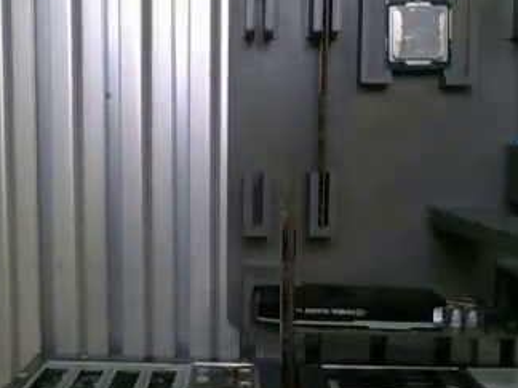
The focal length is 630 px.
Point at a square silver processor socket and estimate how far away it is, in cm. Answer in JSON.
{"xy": [418, 24], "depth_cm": 33.9}
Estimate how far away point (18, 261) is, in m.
0.367
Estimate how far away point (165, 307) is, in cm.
37.1
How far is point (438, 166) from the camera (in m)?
0.359
